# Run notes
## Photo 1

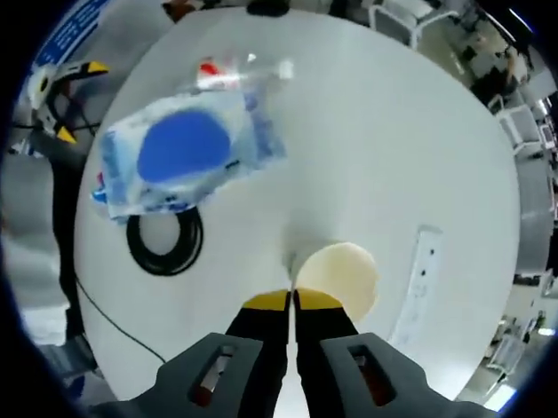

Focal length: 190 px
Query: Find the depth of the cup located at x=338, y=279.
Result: 11.3 cm
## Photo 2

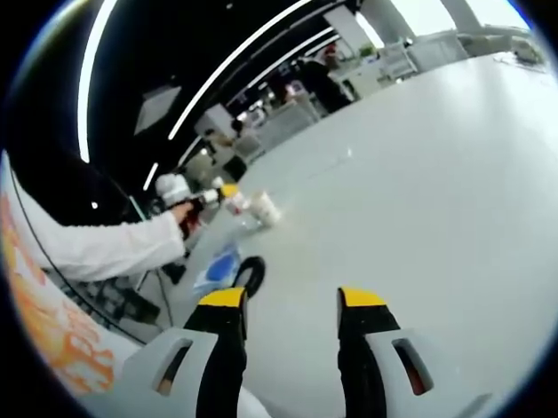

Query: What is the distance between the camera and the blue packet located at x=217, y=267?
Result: 45.2 cm
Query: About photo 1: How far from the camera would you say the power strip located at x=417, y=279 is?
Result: 19.6 cm
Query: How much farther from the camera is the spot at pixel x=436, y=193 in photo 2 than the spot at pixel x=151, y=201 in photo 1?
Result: 4.3 cm
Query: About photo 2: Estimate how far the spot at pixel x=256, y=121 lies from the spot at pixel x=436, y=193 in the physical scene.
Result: 375.8 cm
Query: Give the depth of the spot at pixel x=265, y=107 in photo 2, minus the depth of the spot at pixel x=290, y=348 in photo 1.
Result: 321.2 cm
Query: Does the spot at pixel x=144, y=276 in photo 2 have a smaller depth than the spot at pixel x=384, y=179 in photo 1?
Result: No
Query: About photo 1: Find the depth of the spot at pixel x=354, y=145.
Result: 21.2 cm
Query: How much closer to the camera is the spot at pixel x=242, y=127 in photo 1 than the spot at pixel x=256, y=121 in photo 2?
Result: 328.0 cm
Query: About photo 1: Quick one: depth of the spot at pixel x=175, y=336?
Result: 18.2 cm
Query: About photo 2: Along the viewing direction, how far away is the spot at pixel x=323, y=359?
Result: 17.0 cm
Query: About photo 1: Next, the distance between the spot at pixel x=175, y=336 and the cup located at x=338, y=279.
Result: 23.0 cm
